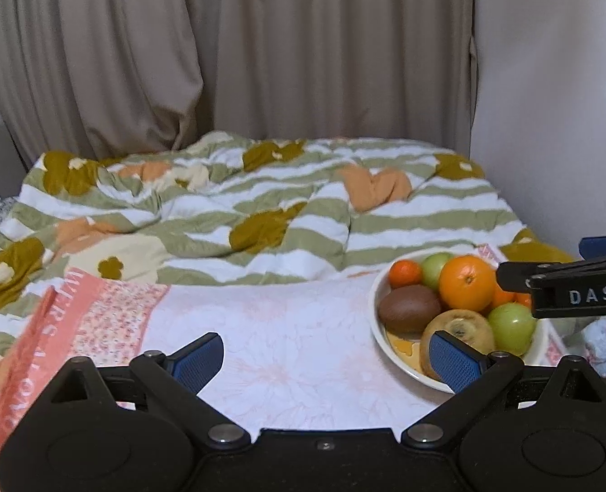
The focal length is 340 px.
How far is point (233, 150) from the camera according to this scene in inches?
46.41

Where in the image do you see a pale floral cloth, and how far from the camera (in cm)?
[281,328], 35.7 cm

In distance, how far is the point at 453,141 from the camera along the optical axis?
135.1 cm

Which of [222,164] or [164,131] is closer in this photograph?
[222,164]

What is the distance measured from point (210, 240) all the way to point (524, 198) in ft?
3.276

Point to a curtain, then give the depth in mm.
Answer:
[236, 35], 1105 mm

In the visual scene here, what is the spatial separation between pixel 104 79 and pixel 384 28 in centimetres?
113.1

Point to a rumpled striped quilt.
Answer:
(258, 206)

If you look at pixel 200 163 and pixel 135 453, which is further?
pixel 200 163

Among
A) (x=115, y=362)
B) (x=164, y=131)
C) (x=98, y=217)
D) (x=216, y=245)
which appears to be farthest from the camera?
(x=164, y=131)

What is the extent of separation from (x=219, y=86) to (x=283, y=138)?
37.1 centimetres

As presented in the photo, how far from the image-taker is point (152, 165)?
1.068 metres

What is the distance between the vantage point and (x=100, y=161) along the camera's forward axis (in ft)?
4.056

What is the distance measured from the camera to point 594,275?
0.341 feet

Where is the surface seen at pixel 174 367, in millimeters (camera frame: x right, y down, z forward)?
(-45, 41, 106)

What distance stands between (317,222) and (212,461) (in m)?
0.726

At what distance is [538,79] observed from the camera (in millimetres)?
763

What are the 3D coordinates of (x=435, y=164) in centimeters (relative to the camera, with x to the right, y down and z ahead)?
(43.7, -27.6, 104.4)

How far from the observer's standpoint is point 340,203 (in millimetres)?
833

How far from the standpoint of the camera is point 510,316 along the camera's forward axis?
279 millimetres
